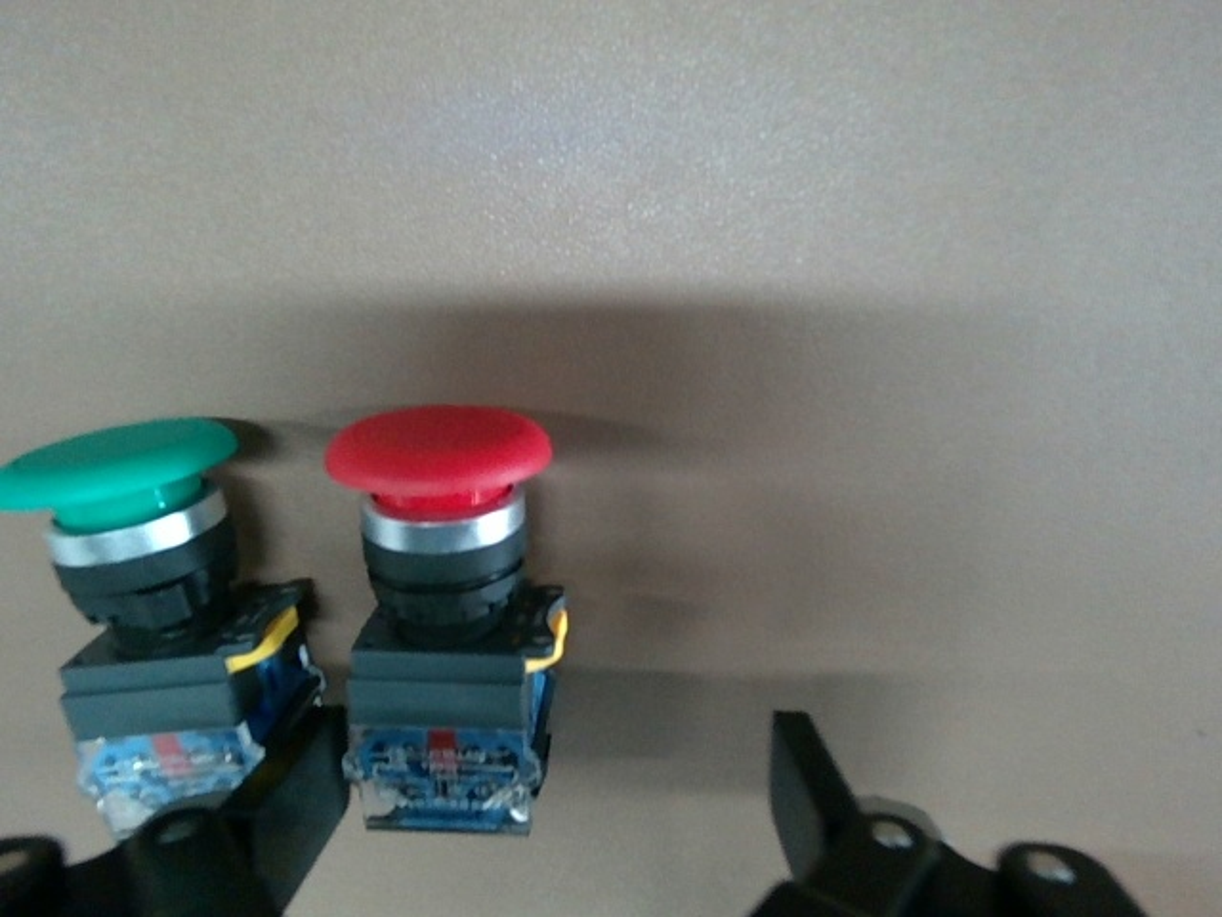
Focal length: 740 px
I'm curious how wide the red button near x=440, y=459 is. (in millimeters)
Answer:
37 mm.
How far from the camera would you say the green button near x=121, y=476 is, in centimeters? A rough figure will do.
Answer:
12 cm.
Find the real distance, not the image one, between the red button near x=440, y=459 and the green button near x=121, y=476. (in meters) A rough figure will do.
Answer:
0.05 m.
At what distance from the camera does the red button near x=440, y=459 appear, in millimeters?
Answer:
123 mm.
